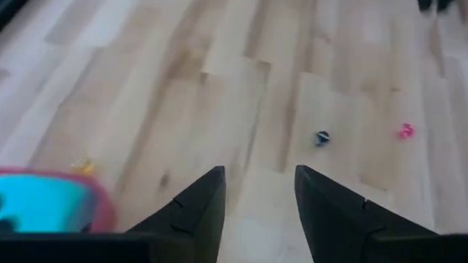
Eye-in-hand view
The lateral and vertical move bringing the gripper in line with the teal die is 16.9cm to the left and 6.1cm down.
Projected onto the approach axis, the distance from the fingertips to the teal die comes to 6.7cm.
